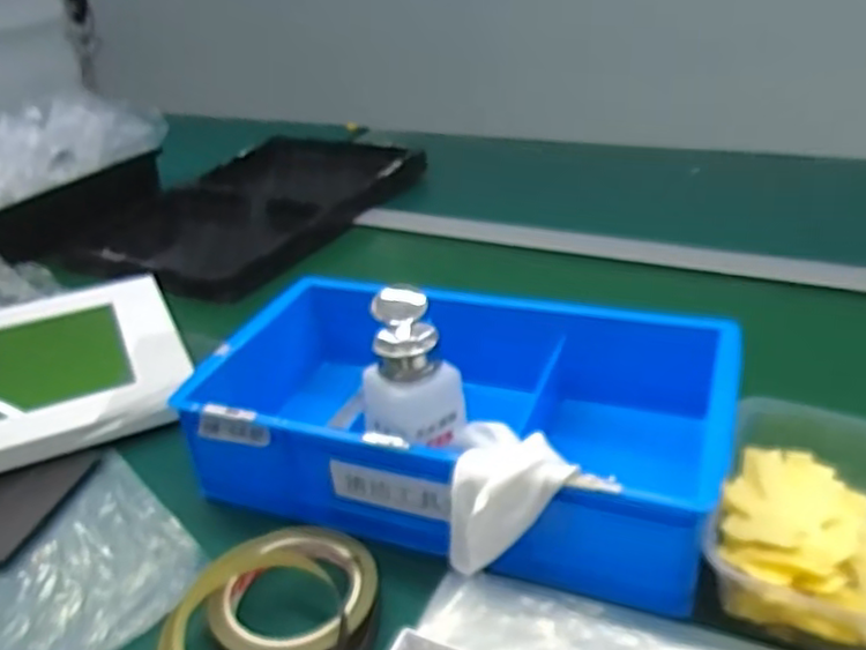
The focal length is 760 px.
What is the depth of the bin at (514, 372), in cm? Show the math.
Edges: (186, 379), (714, 509)
Physical size ≈ 38.6 cm
Apparent size = √((714 - 186)² + (509 - 379)²) = 544 px
Distance = focal length · physical size / apparent size = 760 · 38.6 / 544 = 53.9 cm
